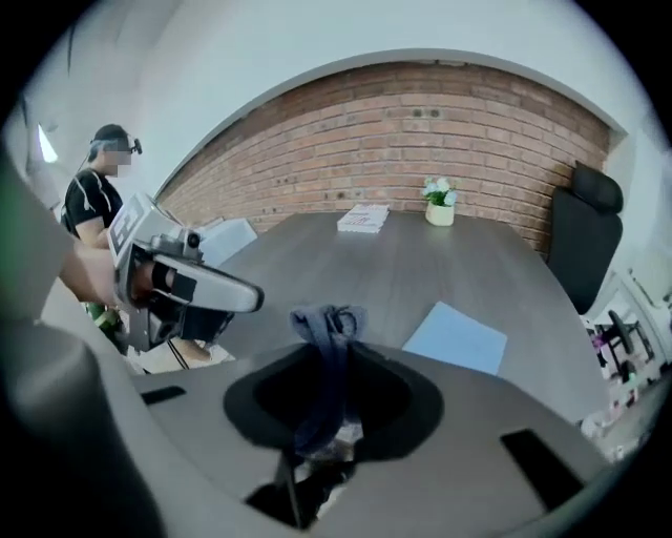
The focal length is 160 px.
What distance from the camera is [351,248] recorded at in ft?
1.705

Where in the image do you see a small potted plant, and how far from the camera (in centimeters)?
(438, 201), 52.0 centimeters

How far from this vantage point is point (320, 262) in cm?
48.4

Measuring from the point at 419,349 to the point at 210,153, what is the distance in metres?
1.719

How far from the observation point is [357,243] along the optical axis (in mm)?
544

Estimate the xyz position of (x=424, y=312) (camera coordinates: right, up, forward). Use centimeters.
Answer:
(18.0, -9.2, 28.5)

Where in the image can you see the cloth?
(322, 319)

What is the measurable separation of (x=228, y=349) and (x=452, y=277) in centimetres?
54.5

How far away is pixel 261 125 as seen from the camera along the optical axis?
0.695m

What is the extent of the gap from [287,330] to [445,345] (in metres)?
0.297

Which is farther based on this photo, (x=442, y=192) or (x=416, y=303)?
(x=442, y=192)

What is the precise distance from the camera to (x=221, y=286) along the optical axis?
116mm

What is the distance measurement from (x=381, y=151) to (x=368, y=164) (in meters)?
0.086

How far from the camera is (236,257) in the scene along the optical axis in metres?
0.606

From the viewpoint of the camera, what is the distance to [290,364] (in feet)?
0.257

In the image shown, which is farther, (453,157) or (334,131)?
(334,131)

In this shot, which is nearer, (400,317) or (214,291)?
(214,291)

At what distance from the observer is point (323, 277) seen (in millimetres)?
421

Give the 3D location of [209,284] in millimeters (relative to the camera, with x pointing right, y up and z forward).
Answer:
(-105, -15, 111)
